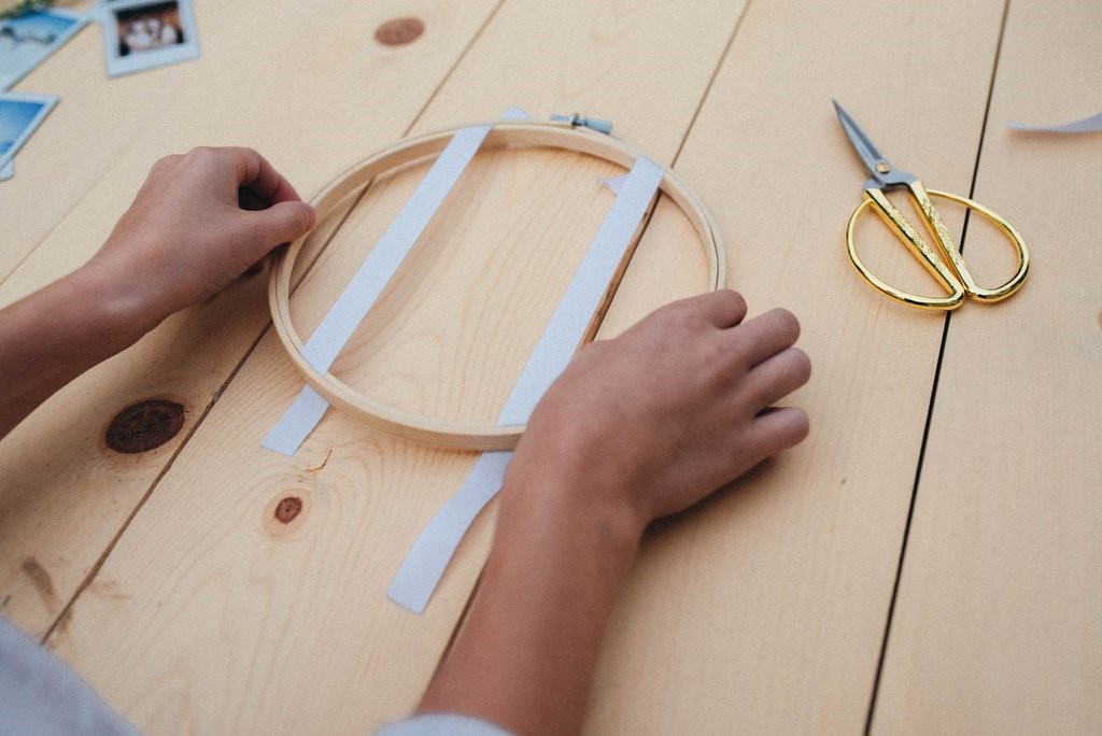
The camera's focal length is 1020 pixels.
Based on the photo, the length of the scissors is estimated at 0.109 m.
